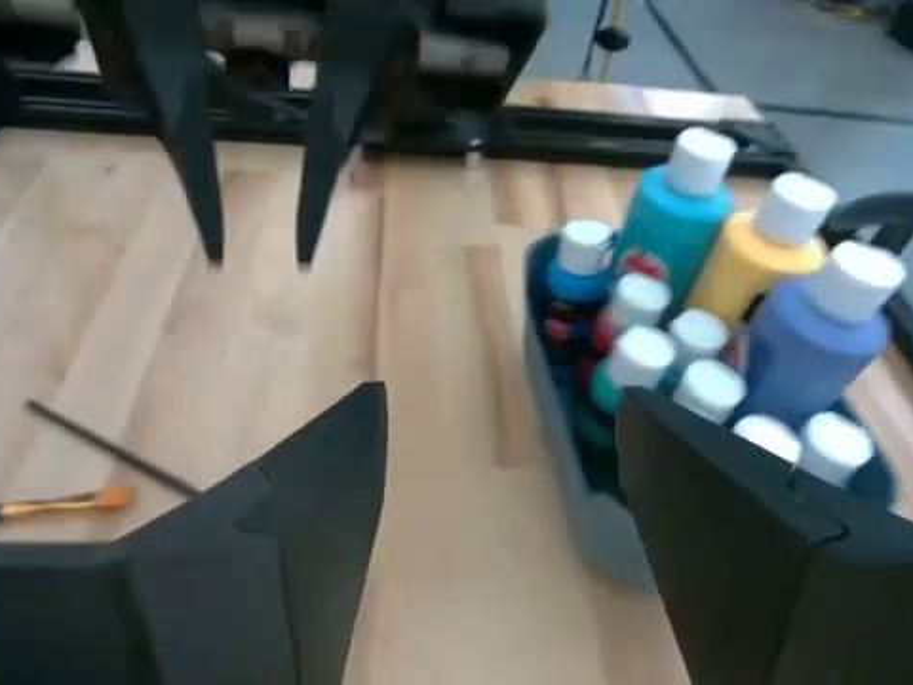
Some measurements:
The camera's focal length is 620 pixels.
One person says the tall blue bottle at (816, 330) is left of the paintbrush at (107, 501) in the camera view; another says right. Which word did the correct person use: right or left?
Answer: Right.
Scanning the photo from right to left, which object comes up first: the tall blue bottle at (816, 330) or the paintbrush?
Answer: The tall blue bottle.
